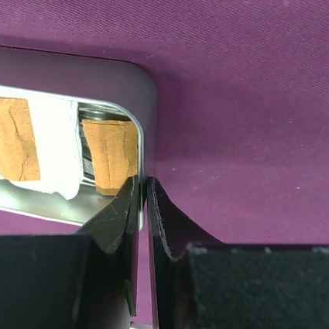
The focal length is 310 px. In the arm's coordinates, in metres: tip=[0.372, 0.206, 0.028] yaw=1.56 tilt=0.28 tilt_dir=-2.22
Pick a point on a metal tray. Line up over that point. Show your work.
Metal tray: pixel (9, 59)
Going straight down, the gripper lands at: (150, 161)
Error right in the image ~ -0.056 m
Error up in the image ~ 0.058 m
Image right, in the arm's axes = (cos(yaw), sin(yaw)) = (cos(1.56), sin(1.56)) = (0.011, 1.000)
Image up, in the arm's axes = (-sin(yaw), cos(yaw)) = (-1.000, 0.011)
Move = error right * image right + error up * image up = -0.056 * (0.011, 1.000) + 0.058 * (-1.000, 0.011) = (-0.059, -0.055) m
Goal = tip + move = (0.372, 0.206) + (-0.059, -0.055) = (0.313, 0.151) m
Length of the move = sqrt((-0.059)**2 + (-0.055)**2) = 0.081 m
Lined up before the move (within 0.02 m)? 0.081 >= 0.02, so no
